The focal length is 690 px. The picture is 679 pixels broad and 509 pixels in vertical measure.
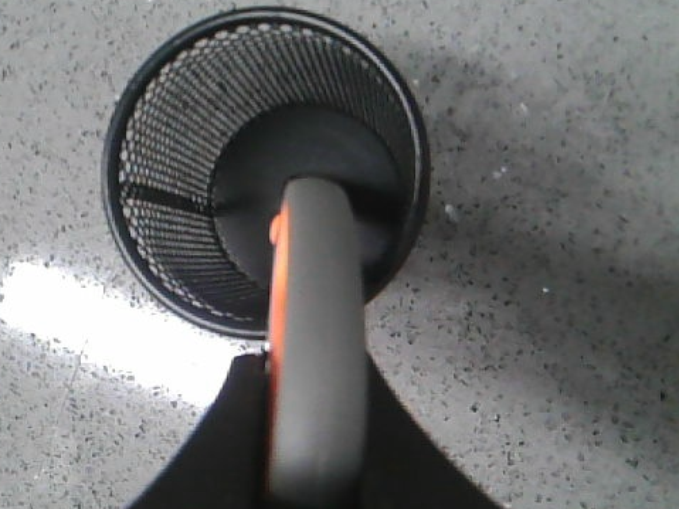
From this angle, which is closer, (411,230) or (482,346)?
(411,230)

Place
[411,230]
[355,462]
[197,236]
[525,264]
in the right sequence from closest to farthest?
[355,462] → [411,230] → [197,236] → [525,264]

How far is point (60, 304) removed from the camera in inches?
11.38

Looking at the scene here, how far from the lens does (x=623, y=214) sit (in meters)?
0.271

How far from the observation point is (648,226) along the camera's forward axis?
270 millimetres

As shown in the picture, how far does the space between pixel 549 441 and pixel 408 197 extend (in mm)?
132

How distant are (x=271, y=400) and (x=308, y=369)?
1.0 centimetres

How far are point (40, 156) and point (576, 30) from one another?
0.741 ft

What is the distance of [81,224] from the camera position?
11.37 inches

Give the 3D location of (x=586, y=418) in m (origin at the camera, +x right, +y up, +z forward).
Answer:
(0.092, -0.061, 0.271)

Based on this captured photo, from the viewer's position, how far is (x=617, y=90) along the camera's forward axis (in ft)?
0.894

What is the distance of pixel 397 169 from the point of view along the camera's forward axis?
271 mm

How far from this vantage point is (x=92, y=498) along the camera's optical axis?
28.6 cm

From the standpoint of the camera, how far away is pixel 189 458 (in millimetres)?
83

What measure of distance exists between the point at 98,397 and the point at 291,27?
0.178 m

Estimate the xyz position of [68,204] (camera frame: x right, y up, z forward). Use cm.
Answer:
(-11.5, 2.1, 28.9)

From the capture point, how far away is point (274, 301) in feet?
0.387

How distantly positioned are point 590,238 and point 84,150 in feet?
0.684

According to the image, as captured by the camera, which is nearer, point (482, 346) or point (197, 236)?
point (197, 236)

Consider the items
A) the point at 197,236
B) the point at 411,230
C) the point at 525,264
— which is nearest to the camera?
the point at 411,230

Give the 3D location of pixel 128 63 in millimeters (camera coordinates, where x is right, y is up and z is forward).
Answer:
(-90, 81, 288)

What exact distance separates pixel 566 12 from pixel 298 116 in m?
0.113
